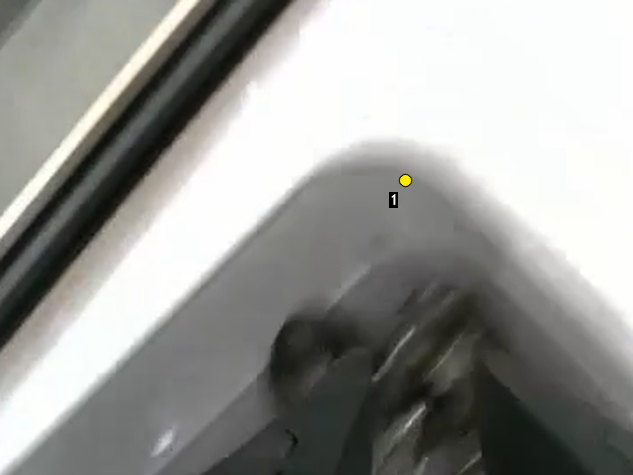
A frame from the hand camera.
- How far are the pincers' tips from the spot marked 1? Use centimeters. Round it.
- 12 centimeters.
